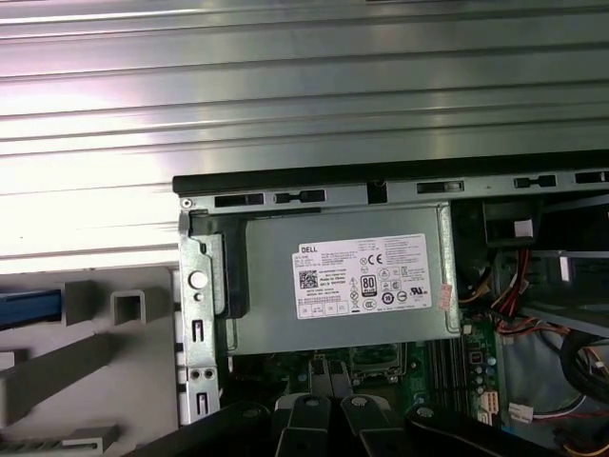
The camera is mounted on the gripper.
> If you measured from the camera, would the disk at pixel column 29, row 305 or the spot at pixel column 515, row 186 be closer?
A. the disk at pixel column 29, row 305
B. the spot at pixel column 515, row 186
B. the spot at pixel column 515, row 186
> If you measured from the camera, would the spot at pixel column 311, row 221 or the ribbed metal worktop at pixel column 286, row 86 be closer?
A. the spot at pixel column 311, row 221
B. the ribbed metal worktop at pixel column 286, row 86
A. the spot at pixel column 311, row 221
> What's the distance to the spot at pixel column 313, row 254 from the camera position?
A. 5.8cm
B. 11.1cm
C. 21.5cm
C. 21.5cm
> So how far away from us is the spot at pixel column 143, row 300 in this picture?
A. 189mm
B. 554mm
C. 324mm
C. 324mm
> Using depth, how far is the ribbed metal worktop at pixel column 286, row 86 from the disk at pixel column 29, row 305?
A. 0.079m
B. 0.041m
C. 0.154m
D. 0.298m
D. 0.298m
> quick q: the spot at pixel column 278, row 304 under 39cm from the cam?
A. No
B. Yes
B. Yes
